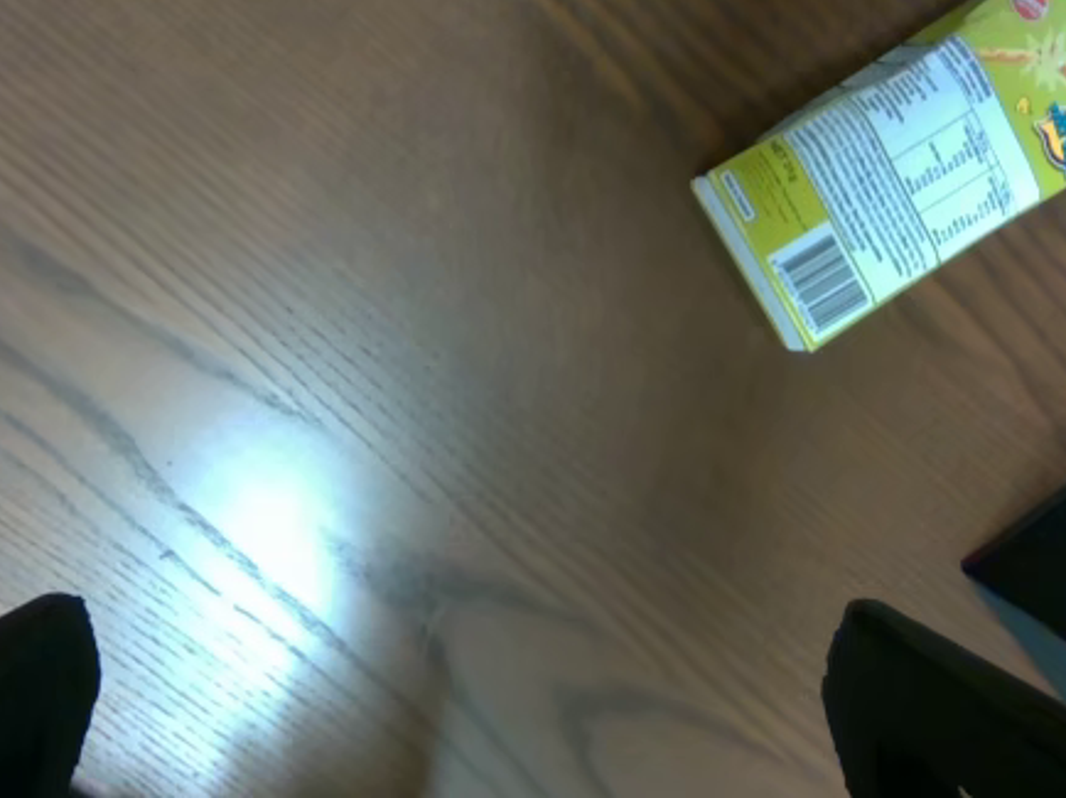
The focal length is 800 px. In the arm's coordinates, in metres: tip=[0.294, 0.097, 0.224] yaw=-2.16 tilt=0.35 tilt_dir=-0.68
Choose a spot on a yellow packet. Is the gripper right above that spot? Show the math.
Yellow packet: at (981, 119)
Where the gripper would land: (434, 375)
Gap right in the picture ~ 0.198 m
Gap up in the picture ~ 0.100 m
Picture right, in the arm's axes = (cos(yaw), sin(yaw)) = (cos(-2.16), sin(-2.16)) = (-0.556, -0.831)
Picture up, in the arm's axes = (-sin(yaw), cos(yaw)) = (0.831, -0.556)
Move = gap right * picture right + gap up * picture up = 0.198 * (-0.556, -0.831) + 0.100 * (0.831, -0.556) = (-0.027, -0.220) m
Target = tip + move = (0.294, 0.097) + (-0.027, -0.220) = (0.267, -0.123) m
Length of the move = sqrt((-0.027)**2 + (-0.220)**2) = 0.222 m
Lined up (within 0.02 m)? 0.222 >= 0.02, so no
